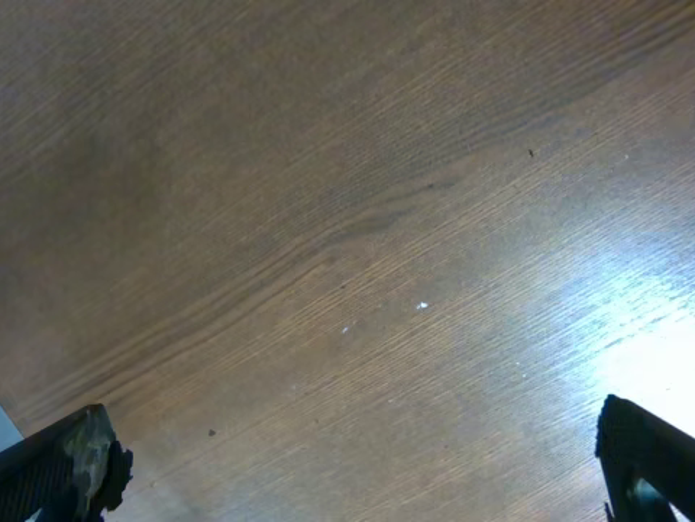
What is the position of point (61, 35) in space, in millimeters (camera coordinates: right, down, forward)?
(-196, -154, 314)

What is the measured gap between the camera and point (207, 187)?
323 mm

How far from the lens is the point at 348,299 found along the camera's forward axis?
0.328 m

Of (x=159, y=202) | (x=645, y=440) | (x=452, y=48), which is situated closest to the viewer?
(x=645, y=440)

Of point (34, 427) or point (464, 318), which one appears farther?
point (34, 427)

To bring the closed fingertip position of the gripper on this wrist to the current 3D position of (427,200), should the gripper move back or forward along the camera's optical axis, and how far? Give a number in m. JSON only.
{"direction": "forward", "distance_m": 0.222}

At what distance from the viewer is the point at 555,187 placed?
0.312 meters

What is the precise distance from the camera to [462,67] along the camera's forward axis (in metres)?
0.305

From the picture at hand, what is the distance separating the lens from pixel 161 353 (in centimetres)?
34.0

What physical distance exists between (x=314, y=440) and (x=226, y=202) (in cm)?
18.3

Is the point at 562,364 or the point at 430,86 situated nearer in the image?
the point at 430,86

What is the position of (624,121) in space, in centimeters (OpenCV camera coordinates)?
(17.9, -9.0, 30.4)

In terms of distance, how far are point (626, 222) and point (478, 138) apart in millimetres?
113

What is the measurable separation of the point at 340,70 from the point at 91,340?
0.262m

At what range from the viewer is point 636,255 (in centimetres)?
31.5

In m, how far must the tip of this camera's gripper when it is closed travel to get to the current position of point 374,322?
0.236

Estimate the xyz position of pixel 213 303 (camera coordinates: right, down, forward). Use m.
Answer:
(-0.096, 0.030, 0.333)

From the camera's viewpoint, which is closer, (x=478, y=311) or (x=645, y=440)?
(x=645, y=440)

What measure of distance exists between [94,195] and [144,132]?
0.188 ft

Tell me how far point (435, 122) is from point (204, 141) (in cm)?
15.6

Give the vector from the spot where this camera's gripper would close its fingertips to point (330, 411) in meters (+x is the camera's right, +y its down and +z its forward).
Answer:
(-0.010, 0.074, 0.245)

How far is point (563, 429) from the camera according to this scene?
13.14 inches

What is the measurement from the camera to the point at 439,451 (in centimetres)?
34.0

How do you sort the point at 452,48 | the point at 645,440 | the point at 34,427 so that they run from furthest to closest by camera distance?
1. the point at 34,427
2. the point at 452,48
3. the point at 645,440

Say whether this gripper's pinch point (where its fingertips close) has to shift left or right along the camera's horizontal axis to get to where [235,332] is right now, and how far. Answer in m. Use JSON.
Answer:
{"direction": "left", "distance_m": 0.078}

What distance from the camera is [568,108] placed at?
1.000 feet

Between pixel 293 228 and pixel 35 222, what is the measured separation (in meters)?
0.188
